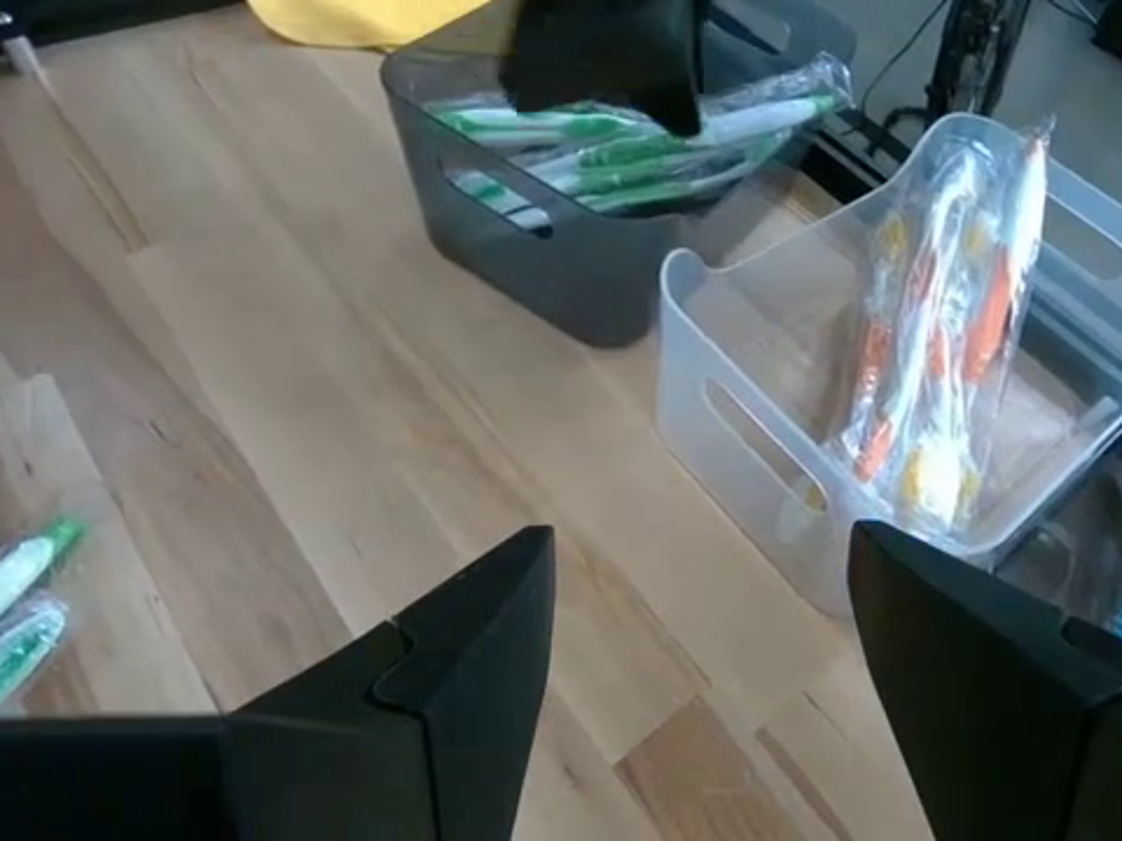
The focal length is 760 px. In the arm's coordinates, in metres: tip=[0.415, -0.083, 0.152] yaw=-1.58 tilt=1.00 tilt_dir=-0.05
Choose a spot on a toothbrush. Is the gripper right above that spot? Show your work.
Toothbrush: pixel (8, 662)
Spot straight below the gripper: (645, 780)
Gap right in the picture ~ -0.192 m
Gap up in the picture ~ 0.024 m
Picture right, in the arm's axes = (cos(yaw), sin(yaw)) = (cos(-1.58), sin(-1.58)) = (-0.009, -1.000)
Picture up, in the arm's axes = (-sin(yaw), cos(yaw)) = (1.000, -0.009)
Move = gap right * picture right + gap up * picture up = -0.192 * (-0.009, -1.000) + 0.024 * (1.000, -0.009) = (0.026, 0.192) m
Target = tip + move = (0.415, -0.083) + (0.026, 0.192) = (0.441, 0.109) m
Distance to move = sqrt(0.026**2 + 0.192**2) = 0.194 m
Lined up (within 0.02 m)? 0.194 >= 0.02, so no
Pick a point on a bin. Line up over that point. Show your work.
Bin: pixel (573, 267)
Spot straight below the gripper: (645, 780)
Gap right in the picture ~ -0.033 m
Gap up in the picture ~ 0.180 m
Picture right, in the arm's axes = (cos(yaw), sin(yaw)) = (cos(-1.58), sin(-1.58)) = (-0.009, -1.000)
Picture up, in the arm's axes = (-sin(yaw), cos(yaw)) = (1.000, -0.009)
Move = gap right * picture right + gap up * picture up = -0.033 * (-0.009, -1.000) + 0.180 * (1.000, -0.009) = (0.180, 0.031) m
Target = tip + move = (0.415, -0.083) + (0.180, 0.031) = (0.595, -0.052) m
Distance to move = sqrt(0.180**2 + 0.031**2) = 0.183 m
Lined up already (within 0.02 m)? 0.183 >= 0.02, so no
